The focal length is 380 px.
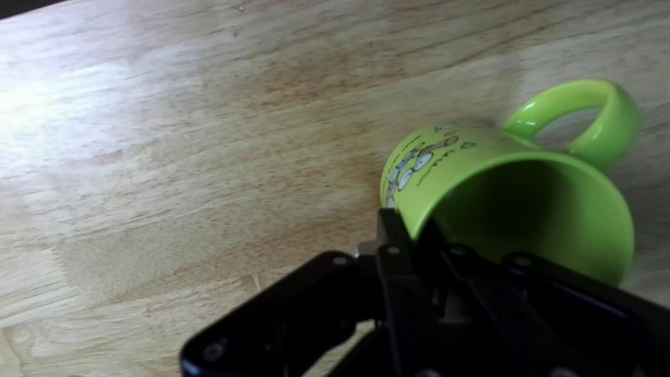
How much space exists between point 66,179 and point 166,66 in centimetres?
10.2

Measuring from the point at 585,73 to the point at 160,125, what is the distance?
0.834ft

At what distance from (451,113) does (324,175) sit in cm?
8.6

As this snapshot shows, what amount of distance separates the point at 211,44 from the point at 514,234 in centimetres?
20.5

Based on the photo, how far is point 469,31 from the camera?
21.7 centimetres

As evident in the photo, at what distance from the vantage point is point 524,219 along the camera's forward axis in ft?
0.698

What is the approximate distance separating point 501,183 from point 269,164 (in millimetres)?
142

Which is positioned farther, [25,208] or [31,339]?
[31,339]

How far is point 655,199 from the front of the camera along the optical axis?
0.795 ft

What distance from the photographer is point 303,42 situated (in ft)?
0.726

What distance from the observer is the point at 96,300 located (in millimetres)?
273

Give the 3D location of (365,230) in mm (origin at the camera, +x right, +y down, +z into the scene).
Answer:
(19, 27, 253)

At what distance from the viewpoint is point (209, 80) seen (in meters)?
0.228

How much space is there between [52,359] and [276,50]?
284 millimetres

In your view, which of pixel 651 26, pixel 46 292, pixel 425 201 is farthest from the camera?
pixel 46 292

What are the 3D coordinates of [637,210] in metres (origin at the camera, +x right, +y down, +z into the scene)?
(0.191, 0.013, 0.245)

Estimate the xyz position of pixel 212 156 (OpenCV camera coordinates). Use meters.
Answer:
(-0.078, -0.021, 0.241)

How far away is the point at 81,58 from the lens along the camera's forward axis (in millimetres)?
226

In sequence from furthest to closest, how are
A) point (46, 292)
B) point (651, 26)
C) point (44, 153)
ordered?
point (46, 292) → point (44, 153) → point (651, 26)

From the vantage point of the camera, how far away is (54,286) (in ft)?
0.889

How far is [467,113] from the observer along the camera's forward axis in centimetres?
23.0

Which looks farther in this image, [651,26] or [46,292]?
[46,292]

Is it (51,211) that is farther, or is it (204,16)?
(51,211)
